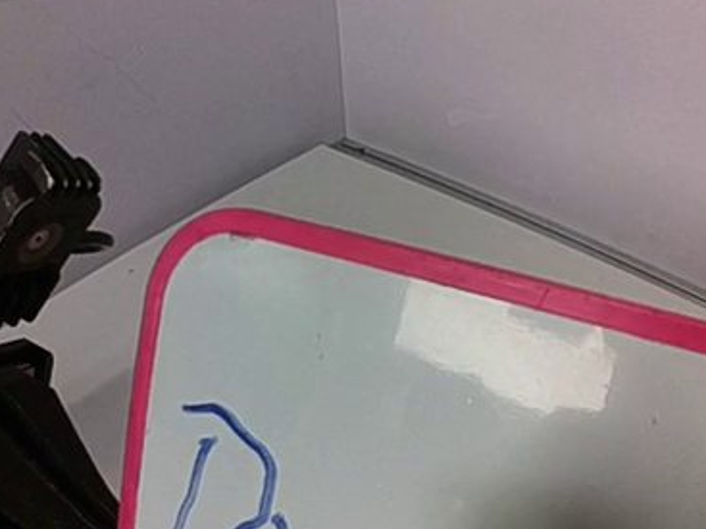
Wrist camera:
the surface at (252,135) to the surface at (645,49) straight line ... 0.40 m
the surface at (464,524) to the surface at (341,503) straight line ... 0.03 m
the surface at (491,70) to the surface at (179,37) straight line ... 0.29 m
